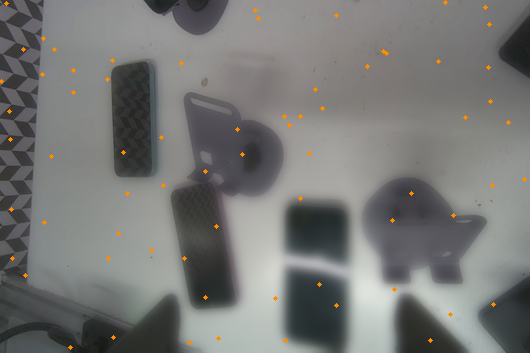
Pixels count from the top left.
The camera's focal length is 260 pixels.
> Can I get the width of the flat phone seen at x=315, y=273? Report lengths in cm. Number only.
7.0
